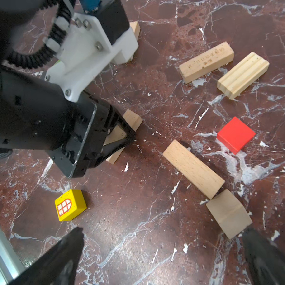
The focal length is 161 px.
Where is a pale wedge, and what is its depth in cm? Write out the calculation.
Position in the image: (228, 213)
Opposite edges: (217, 222), (241, 204)
Apparent size = sqrt((241 - 217)**2 + (222 - 204)**2) = 30 px
True size ~ 3.0 cm
Distance = focal length * true size / apparent size = 161 * 3.0 / 30 = 16.1 cm
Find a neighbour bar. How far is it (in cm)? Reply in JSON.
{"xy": [193, 169], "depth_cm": 18.8}
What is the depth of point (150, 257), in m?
0.184
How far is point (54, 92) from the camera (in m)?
0.132
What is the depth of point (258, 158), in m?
0.187
